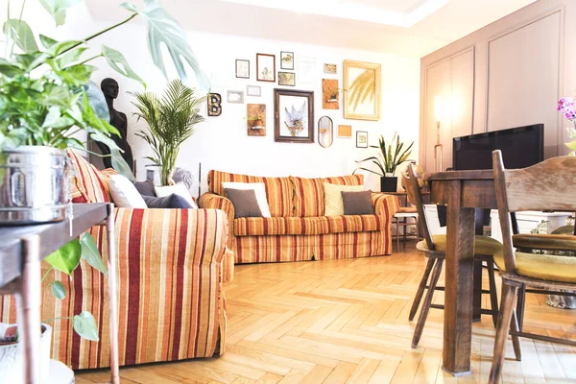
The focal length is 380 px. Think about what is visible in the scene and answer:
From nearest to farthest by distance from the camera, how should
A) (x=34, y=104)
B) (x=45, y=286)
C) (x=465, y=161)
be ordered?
(x=34, y=104) → (x=45, y=286) → (x=465, y=161)

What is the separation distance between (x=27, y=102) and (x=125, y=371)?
131 centimetres

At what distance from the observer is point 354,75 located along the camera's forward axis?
5.20m

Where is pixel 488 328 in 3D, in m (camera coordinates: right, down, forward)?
(1.08, 0.74, 2.03)

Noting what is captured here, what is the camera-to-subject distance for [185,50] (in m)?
0.81

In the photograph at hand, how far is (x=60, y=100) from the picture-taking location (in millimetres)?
603

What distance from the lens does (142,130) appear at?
4.46 m

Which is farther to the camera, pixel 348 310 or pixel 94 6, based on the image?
pixel 94 6

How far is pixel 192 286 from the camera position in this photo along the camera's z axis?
1.62 meters

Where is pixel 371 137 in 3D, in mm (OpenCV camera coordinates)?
(1171, -765, 5305)

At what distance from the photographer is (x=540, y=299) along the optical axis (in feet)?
8.46

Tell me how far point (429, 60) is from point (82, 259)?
521 cm

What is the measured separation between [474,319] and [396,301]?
0.47 metres

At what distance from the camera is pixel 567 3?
134 inches

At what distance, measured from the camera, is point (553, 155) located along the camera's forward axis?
3.53 m

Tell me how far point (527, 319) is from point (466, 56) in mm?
3563

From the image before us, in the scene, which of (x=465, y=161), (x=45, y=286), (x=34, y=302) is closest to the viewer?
(x=34, y=302)

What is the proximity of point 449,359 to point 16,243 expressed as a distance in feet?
5.26

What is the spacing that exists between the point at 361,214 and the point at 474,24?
2.57 metres

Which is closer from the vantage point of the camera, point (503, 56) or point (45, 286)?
point (45, 286)

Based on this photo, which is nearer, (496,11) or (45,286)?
(45,286)

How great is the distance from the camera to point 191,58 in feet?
2.66

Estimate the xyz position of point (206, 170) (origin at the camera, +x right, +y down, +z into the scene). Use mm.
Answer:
(-1003, -267, 4652)
